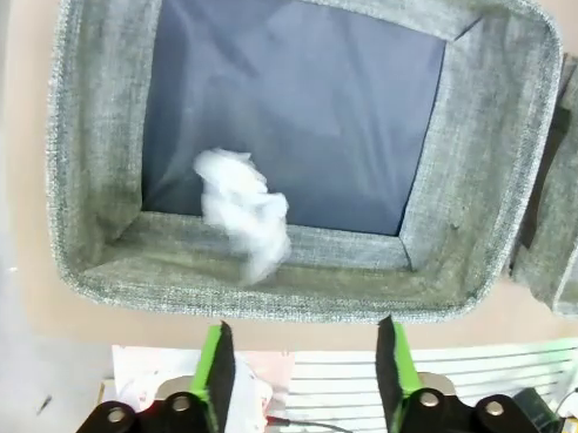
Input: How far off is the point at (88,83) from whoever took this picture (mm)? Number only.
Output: 273
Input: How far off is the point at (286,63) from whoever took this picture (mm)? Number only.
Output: 327
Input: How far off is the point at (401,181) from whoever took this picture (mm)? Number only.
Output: 375
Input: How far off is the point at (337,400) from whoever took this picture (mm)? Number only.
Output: 622
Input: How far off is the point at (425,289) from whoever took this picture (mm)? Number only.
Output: 338
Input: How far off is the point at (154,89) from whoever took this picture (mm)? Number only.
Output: 317
